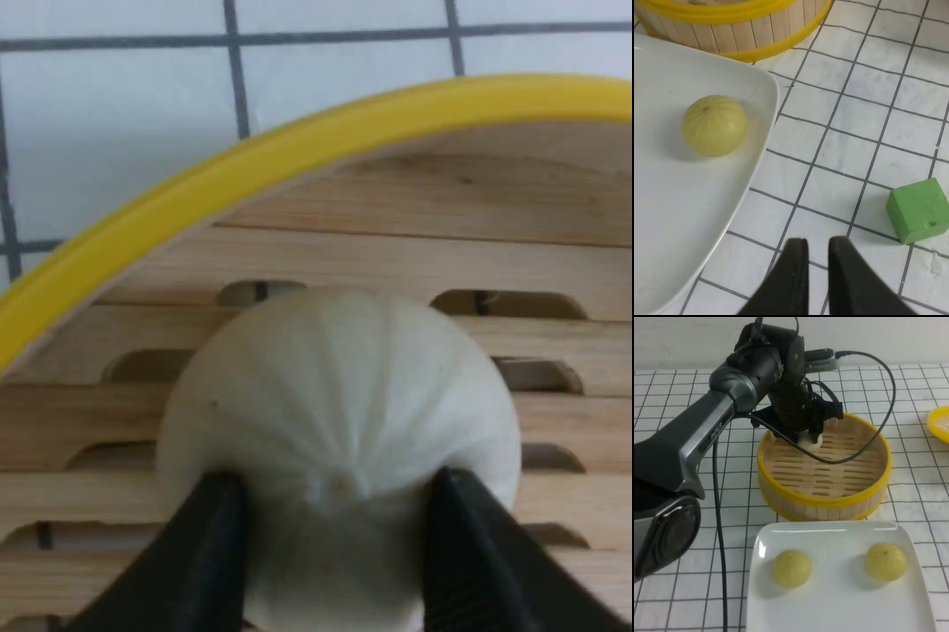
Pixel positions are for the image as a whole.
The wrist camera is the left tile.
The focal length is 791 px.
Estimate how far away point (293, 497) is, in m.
0.11
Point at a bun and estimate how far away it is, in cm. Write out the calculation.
Position in the image: (340, 386)
Edges: (155, 459), (521, 459)
Apparent size = 521 - 155 = 366 px
Physical size ~ 5.5 cm
Distance from the camera = focal length * physical size / apparent size = 791 * 5.5 / 366 = 11.9 cm
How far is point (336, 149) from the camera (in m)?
0.12
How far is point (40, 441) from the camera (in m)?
0.14
